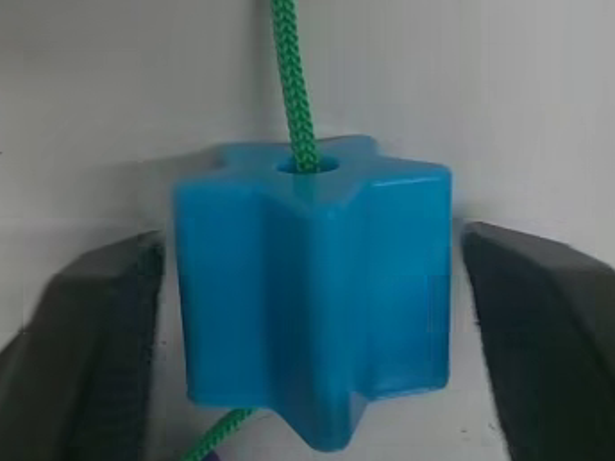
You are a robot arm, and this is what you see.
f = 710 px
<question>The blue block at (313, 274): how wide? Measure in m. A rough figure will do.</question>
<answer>0.03</answer>
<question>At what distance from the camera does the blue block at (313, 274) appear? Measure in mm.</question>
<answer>78</answer>
